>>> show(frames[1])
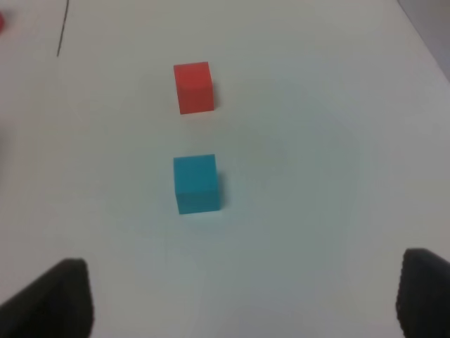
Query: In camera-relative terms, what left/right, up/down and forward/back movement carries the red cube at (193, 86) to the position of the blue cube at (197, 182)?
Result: Right by 0.4 inches, then down by 4.2 inches, then back by 3.3 inches.
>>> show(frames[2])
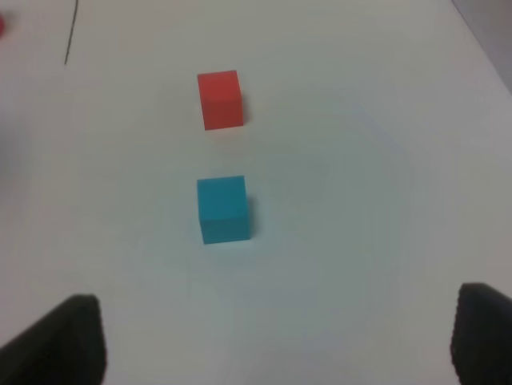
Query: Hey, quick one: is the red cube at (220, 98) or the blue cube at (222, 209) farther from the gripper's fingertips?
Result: The red cube.
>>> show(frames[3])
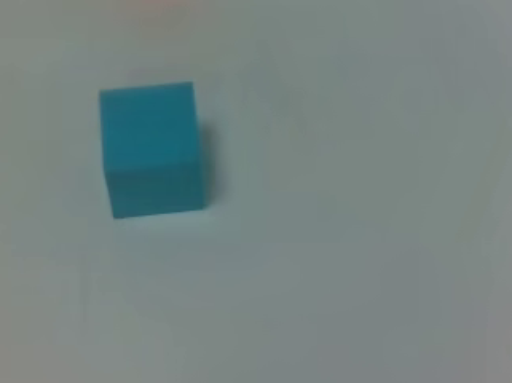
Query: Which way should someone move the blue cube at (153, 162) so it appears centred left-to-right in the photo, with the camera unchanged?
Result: Right.
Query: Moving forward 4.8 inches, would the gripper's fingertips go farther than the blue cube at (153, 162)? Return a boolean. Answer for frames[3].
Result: False
